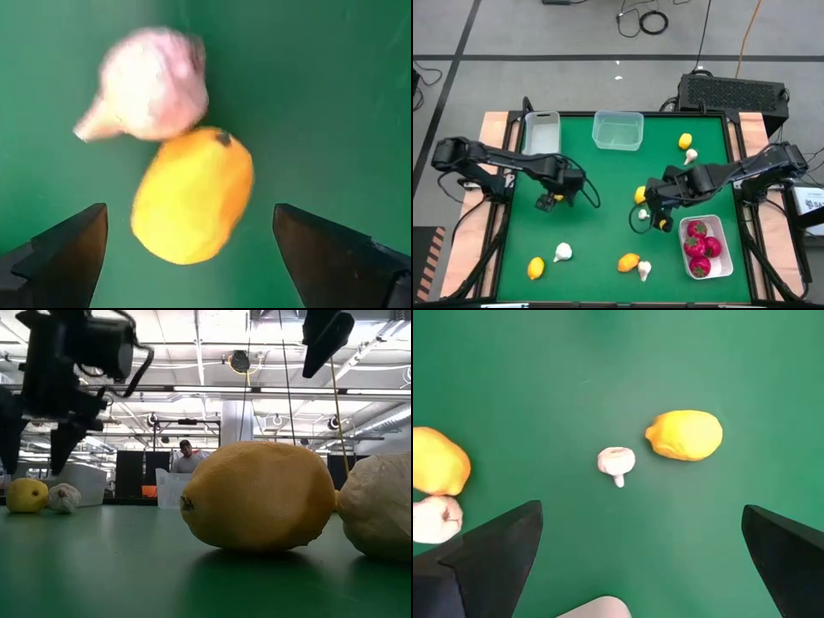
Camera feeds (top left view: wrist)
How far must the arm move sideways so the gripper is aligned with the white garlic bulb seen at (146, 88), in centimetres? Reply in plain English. Taken left-right from the claw, the white garlic bulb seen at (146, 88) is located 1.7 centimetres to the left.
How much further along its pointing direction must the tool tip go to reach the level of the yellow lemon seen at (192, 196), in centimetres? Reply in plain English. In the pointing direction, the distance still to close between the jaws and the yellow lemon seen at (192, 196) is 0.9 centimetres.
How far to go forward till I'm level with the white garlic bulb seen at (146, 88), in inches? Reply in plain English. Counting only the direction the gripper points, the white garlic bulb seen at (146, 88) is ahead of the jaw tips by 0.5 inches.
